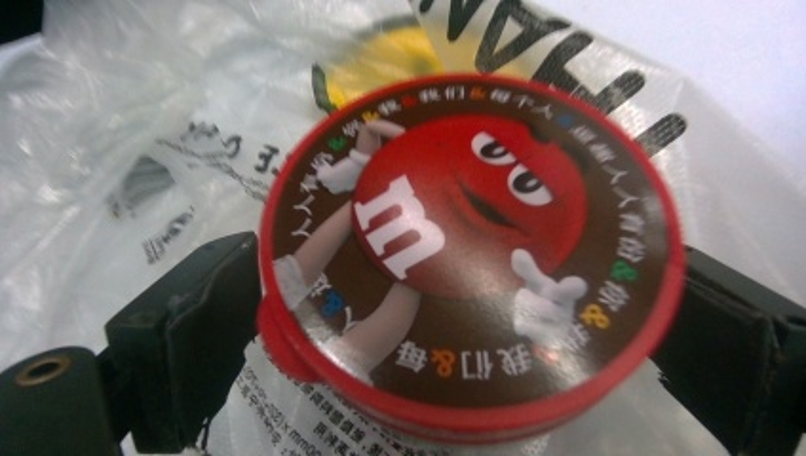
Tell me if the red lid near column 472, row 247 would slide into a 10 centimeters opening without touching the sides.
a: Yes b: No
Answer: a
